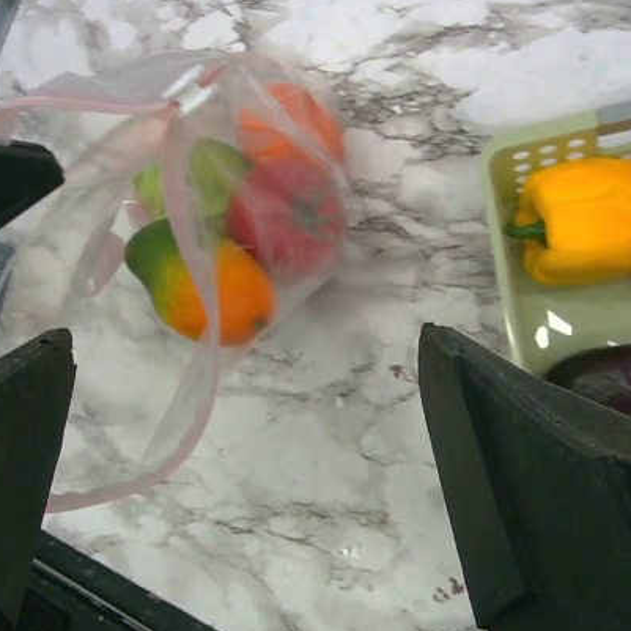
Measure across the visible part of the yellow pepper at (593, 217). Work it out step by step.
Physical span ≈ 6.8 cm
Opposite edges: (581, 161), (608, 279)
Apparent span = √((608 − 581)² + (279 − 161)²) = 121 px
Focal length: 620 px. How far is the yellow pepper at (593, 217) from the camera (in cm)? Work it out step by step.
Distance = focal length × physical span / apparent span = 620 × 6.8 / 121 = 34.8 cm
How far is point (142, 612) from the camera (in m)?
0.45
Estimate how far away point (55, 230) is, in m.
0.57
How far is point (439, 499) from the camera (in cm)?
39.0
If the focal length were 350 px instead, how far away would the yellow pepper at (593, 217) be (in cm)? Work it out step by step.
Distance = focal length × physical span / apparent span = 350 × 6.8 / 121 = 19.7 cm
